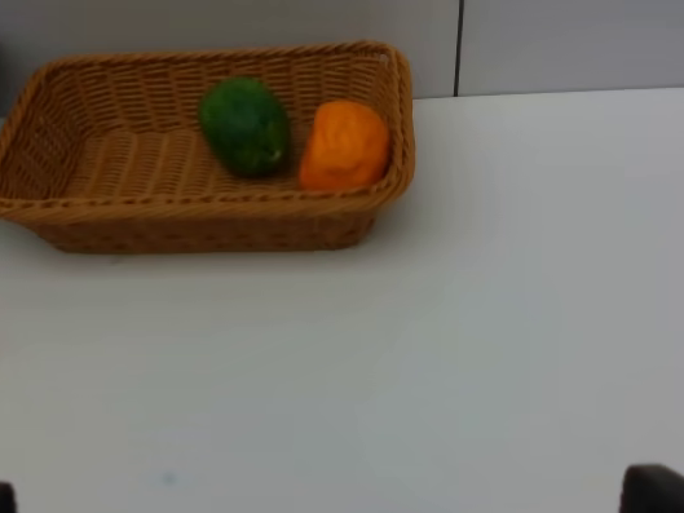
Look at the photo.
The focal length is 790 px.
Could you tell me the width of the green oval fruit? About 0.064 m
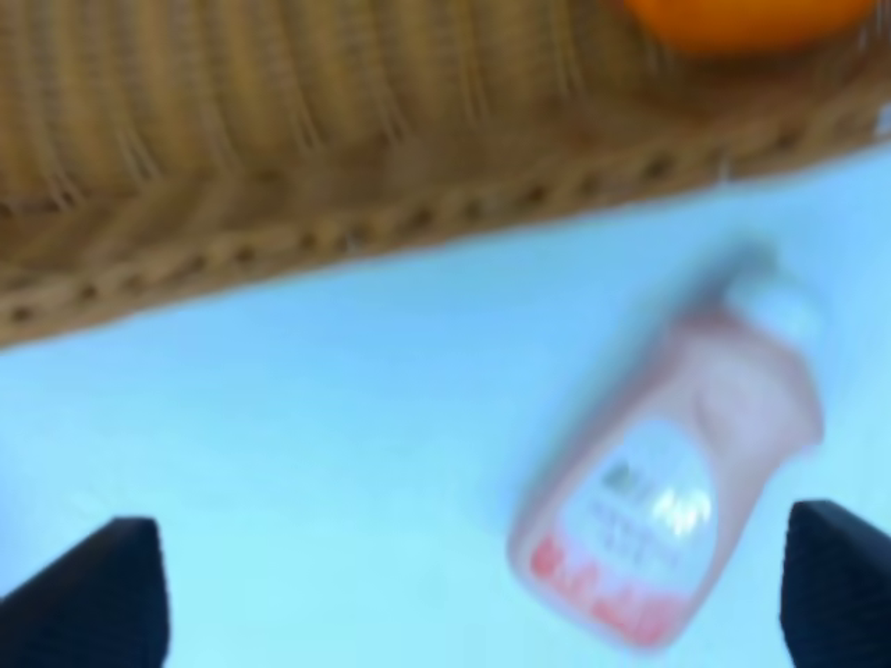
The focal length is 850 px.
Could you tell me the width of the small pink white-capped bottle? About 0.044 m
